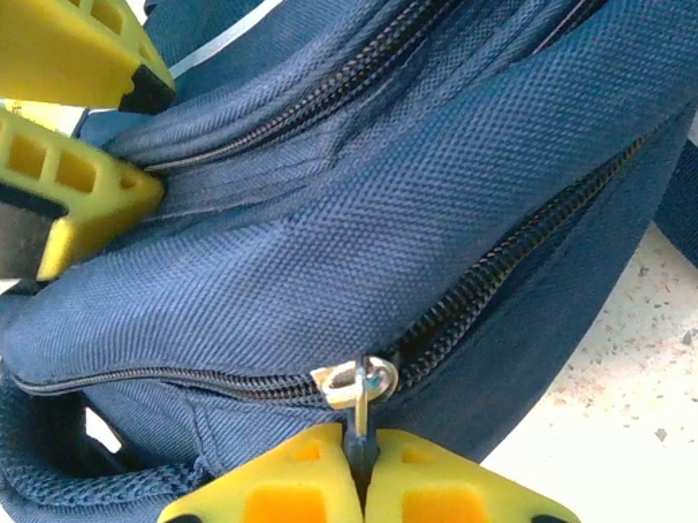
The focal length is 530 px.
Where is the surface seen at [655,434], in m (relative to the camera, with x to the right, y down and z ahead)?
(0.095, 0.054, 0.161)

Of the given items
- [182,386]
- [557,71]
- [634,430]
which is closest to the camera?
[557,71]

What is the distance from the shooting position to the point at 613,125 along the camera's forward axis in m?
0.08

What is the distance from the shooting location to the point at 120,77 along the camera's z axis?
0.536 feet

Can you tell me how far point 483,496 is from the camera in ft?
0.22

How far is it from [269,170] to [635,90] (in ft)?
0.21

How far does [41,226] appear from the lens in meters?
0.12

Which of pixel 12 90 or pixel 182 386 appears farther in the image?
pixel 12 90

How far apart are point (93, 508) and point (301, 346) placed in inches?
2.61

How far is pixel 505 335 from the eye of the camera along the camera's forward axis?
0.343 ft

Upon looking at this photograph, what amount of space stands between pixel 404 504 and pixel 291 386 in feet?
0.10

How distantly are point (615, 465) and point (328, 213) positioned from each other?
142 millimetres

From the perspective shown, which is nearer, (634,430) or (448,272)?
(448,272)

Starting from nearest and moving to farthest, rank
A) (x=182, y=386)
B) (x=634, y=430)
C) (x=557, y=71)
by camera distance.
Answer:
(x=557, y=71), (x=182, y=386), (x=634, y=430)

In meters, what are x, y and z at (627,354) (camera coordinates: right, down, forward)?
(0.092, 0.031, 0.171)

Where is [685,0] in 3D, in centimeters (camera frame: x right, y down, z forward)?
(4.9, -3.8, 7.6)

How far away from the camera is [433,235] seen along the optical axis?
0.07 metres

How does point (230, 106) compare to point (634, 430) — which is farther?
point (634, 430)

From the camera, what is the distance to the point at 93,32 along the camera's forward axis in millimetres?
151

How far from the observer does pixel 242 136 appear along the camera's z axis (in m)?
0.10

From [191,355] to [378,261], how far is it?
0.121ft

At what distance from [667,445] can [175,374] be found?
0.15 metres

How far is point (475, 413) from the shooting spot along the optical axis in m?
0.11
